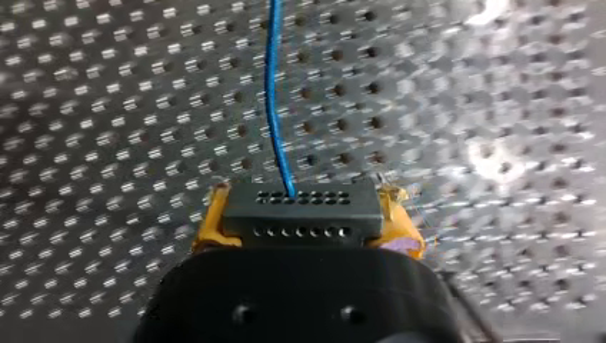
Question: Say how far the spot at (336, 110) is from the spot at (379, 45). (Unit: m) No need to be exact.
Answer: 0.04 meters

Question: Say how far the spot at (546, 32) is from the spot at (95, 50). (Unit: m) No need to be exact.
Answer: 0.26 meters

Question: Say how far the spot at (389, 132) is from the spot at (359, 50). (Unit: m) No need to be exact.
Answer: 0.05 meters

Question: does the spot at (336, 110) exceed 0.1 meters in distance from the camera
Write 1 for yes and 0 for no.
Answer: 1

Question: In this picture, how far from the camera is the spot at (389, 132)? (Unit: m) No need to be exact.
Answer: 0.25 meters

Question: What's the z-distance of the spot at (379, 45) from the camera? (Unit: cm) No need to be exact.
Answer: 24 centimeters

